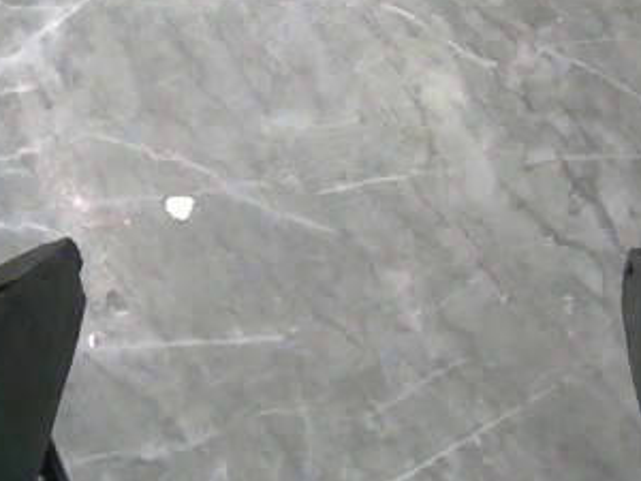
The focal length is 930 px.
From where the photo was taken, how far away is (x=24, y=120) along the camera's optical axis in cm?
34.3

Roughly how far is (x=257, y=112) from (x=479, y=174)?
0.082m

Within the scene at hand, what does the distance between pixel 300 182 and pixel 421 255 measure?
0.162 feet

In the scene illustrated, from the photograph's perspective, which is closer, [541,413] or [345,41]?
[541,413]

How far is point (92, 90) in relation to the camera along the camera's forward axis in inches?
13.37

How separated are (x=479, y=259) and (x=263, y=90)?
0.317 ft

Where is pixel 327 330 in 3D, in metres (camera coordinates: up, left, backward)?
(-0.030, -0.003, -0.318)

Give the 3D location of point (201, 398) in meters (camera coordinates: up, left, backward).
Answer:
(-0.053, 0.039, -0.323)

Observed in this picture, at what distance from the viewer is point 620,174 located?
12.12 inches

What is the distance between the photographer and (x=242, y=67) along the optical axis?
332 millimetres

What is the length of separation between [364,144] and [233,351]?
8.4cm

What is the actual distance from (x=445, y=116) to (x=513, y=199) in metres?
0.037

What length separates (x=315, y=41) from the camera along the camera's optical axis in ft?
1.079

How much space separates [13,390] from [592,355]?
0.720 feet

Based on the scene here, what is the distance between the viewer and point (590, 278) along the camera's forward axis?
30.7 centimetres

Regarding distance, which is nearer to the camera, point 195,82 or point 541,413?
point 541,413

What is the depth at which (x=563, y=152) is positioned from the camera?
31.2 cm

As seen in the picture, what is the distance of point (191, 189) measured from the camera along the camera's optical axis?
33.0 cm

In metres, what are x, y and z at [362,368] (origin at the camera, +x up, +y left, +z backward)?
(-0.042, -0.015, -0.315)

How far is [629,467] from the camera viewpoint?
0.299m

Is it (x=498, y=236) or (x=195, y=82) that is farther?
(x=195, y=82)
